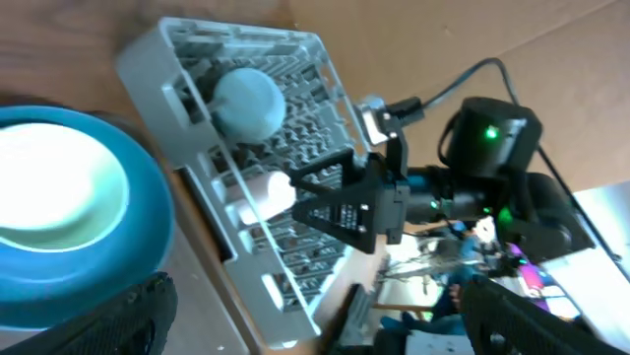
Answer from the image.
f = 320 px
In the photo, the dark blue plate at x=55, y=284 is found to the left of the gripper.
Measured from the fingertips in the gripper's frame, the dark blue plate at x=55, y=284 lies 9.7 inches left, 5.9 inches down and 6.0 inches forward.
